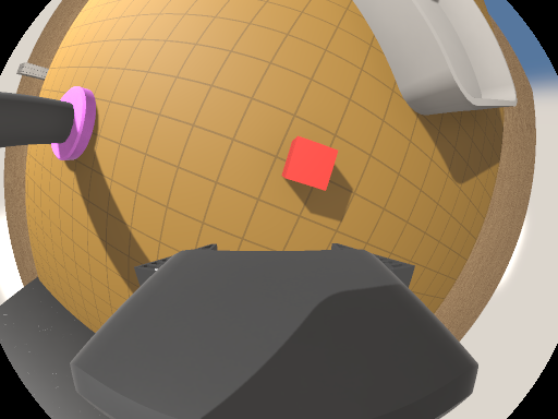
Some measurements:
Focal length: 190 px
Prompt: Find the distance between the block at pixel column 310, row 163 and the camera.
Options: 127 mm | 214 mm
Response: 127 mm

Prompt: Find the distance between the point at column 258, row 24 and the camera.
Options: 549 mm | 57 mm | 121 mm | 258 mm
Response: 121 mm

Prompt: Find the distance between the point at column 152, row 167 and the camera.
Options: 321 mm | 148 mm | 68 mm
Response: 148 mm

Prompt: Find the distance between the point at column 448, row 274 and the camera.
Options: 207 mm | 82 mm | 130 mm
Response: 207 mm

Prompt: Find the distance between the point at column 81, row 260 and the camera.
Options: 266 mm | 432 mm | 164 mm | 701 mm
Response: 164 mm

Prompt: Find the distance between the point at column 275, row 153 and the camera.
Options: 337 mm | 70 mm | 153 mm
Response: 153 mm

Prompt: Which is further off, the point at column 85, row 306 or the point at column 155, row 146?
Options: the point at column 155, row 146 | the point at column 85, row 306
Response: the point at column 85, row 306

Prompt: Q: distance between the point at column 155, row 146 and the block at pixel column 310, row 163?
Options: 137 mm | 221 mm
Response: 137 mm

